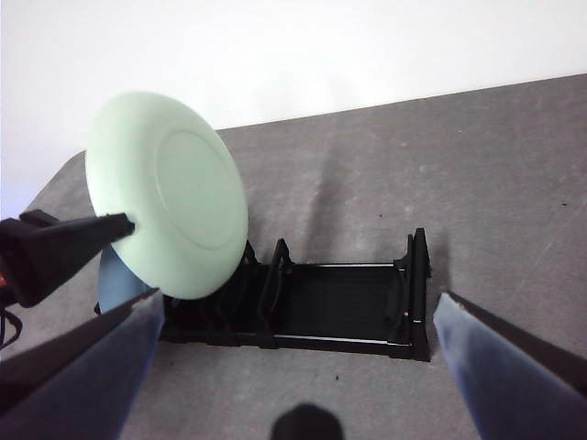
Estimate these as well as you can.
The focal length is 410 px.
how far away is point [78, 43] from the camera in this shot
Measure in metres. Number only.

0.822

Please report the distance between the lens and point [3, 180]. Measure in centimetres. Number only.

117.2

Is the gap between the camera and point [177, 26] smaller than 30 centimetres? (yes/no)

no

